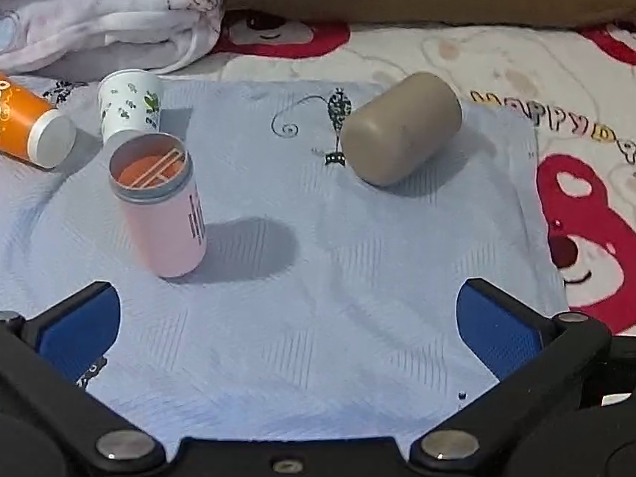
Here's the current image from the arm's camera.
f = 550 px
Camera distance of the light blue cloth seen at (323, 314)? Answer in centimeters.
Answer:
Estimated at 42.1 cm.
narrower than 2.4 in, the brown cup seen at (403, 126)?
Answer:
No.
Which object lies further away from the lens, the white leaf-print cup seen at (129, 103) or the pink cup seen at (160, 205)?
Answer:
The white leaf-print cup is farther.
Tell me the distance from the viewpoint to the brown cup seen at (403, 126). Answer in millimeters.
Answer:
Its depth is about 474 mm.
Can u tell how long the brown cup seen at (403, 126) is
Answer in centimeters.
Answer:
Approximately 12.4 cm.
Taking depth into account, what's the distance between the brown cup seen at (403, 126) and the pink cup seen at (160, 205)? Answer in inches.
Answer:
About 8.8 in.
